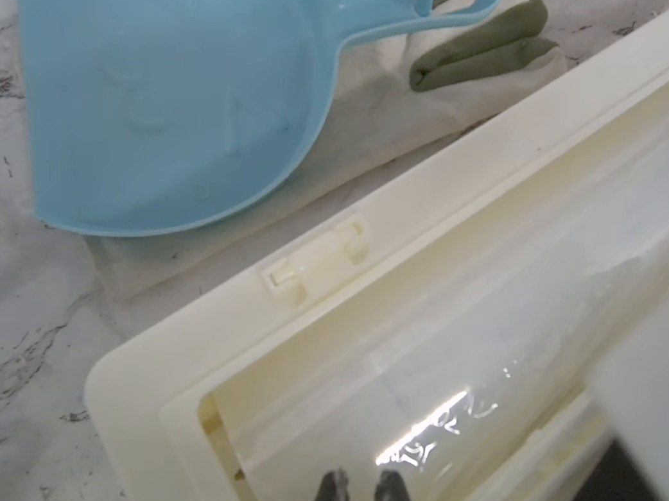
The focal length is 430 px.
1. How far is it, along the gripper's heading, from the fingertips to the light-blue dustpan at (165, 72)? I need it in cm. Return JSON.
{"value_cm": 14.0}
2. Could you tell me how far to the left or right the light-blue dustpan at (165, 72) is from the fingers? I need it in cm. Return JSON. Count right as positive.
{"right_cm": -8.4}
